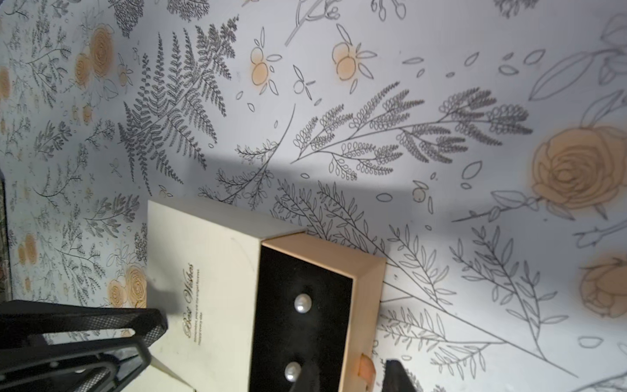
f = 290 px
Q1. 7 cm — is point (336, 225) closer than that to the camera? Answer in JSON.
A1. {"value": false}

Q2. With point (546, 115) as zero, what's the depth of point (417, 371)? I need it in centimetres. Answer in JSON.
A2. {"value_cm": 3.1}

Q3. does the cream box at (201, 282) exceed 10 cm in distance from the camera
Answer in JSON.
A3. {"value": true}

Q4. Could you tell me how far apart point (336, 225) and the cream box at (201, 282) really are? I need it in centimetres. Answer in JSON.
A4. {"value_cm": 7.3}

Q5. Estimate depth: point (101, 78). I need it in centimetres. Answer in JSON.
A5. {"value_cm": 28.7}

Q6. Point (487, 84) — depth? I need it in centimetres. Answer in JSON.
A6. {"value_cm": 10.4}

